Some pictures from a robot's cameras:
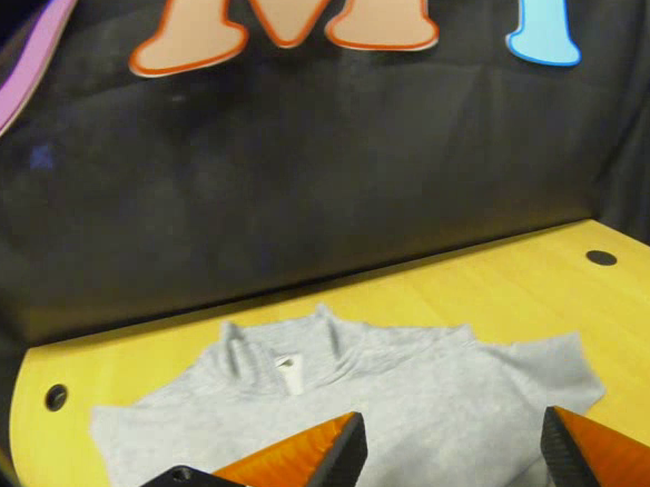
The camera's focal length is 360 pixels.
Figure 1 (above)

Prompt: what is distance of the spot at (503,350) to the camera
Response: 31.0 centimetres

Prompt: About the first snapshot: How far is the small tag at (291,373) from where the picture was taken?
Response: 34.6 centimetres

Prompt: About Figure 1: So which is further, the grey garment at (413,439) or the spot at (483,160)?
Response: the spot at (483,160)

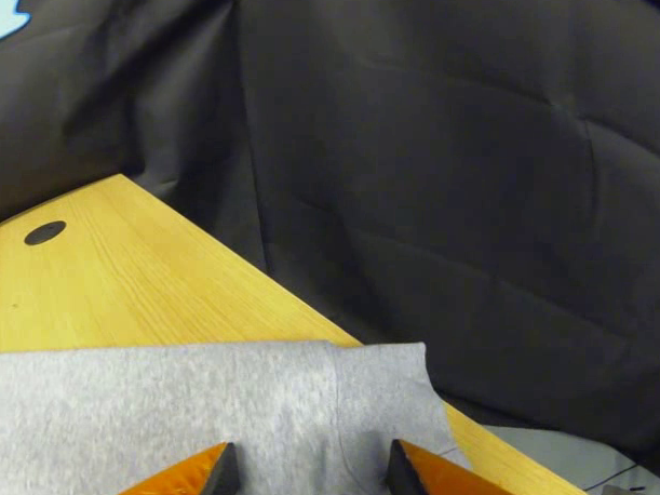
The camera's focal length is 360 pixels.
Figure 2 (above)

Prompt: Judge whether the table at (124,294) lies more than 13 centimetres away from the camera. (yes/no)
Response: yes

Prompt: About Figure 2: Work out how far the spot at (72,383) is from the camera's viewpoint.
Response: 12.8 centimetres

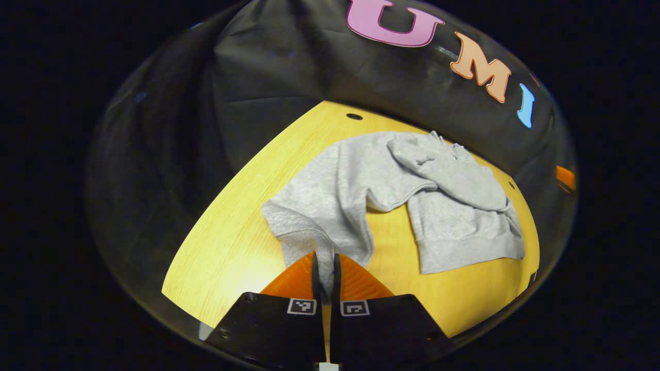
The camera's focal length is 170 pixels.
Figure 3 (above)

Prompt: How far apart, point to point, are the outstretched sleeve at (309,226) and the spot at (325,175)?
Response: 10.3 centimetres

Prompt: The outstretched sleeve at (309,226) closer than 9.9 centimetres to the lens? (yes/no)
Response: no

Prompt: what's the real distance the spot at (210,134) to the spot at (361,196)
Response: 50.4 centimetres

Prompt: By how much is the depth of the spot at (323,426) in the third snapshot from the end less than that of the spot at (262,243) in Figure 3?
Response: 3.3 centimetres

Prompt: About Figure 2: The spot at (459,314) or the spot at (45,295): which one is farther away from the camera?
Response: the spot at (459,314)

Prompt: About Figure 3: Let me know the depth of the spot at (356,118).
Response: 47.7 centimetres

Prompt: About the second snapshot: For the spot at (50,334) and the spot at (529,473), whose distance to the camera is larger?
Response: the spot at (50,334)

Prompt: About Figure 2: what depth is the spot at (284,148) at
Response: 60.7 centimetres

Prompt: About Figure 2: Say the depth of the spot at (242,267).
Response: 23.8 centimetres

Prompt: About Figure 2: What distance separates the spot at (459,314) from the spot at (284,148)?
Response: 45.4 centimetres

